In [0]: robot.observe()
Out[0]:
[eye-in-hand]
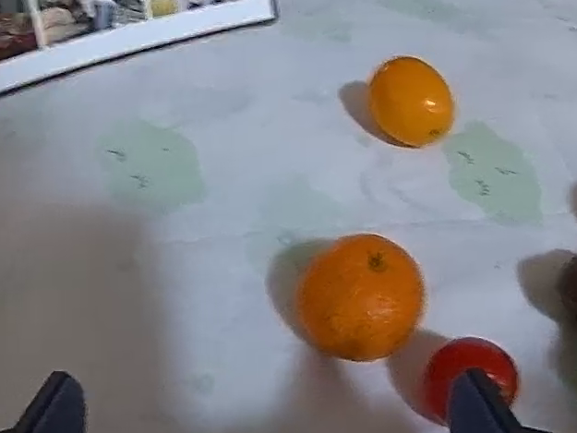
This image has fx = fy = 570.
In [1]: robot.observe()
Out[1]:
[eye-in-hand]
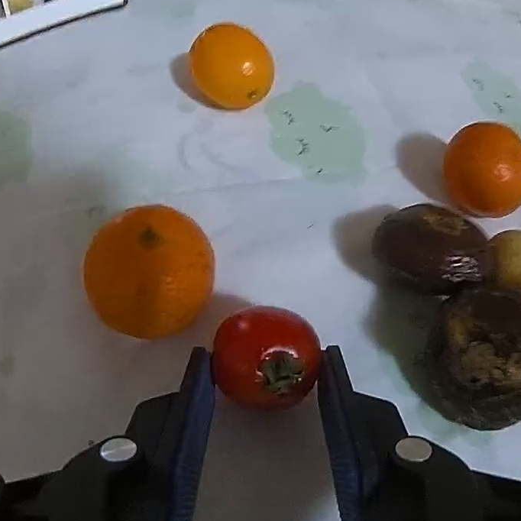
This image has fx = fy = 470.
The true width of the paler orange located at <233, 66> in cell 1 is 3.9 cm.
